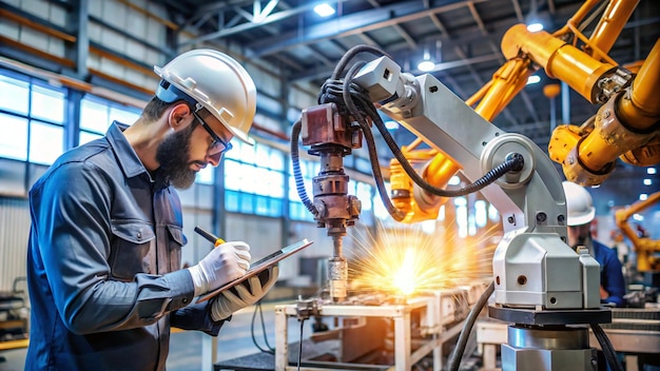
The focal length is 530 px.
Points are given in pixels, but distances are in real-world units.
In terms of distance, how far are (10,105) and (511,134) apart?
29.6 feet

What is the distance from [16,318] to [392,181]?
23.7ft

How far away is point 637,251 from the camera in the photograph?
28.1ft

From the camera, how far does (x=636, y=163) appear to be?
229 centimetres

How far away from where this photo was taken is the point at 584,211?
412cm

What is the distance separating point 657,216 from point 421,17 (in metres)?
5.59

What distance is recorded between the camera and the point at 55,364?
5.01 ft

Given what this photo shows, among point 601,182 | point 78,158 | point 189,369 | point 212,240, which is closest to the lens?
point 78,158

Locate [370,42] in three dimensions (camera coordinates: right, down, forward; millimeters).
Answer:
(933, -3285, 12156)

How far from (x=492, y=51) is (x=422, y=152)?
32.7ft

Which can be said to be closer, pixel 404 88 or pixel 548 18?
pixel 404 88

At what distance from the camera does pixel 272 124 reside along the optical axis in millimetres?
13875

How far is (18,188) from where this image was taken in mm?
8711

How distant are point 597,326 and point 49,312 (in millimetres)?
1654

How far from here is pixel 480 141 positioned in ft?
5.82

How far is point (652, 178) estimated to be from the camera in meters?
2.86

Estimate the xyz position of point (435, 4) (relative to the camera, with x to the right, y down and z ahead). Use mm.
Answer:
(1865, -3182, 9305)

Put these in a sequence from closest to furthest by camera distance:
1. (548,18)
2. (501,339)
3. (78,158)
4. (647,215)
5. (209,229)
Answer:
(78,158)
(501,339)
(647,215)
(548,18)
(209,229)

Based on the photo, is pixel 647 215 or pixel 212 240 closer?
pixel 212 240

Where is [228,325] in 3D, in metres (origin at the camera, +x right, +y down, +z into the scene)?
(-1.79, 2.46, 9.31)

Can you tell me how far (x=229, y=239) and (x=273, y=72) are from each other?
454 centimetres

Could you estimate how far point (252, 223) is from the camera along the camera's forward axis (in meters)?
13.8

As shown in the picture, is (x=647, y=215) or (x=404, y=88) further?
(x=647, y=215)
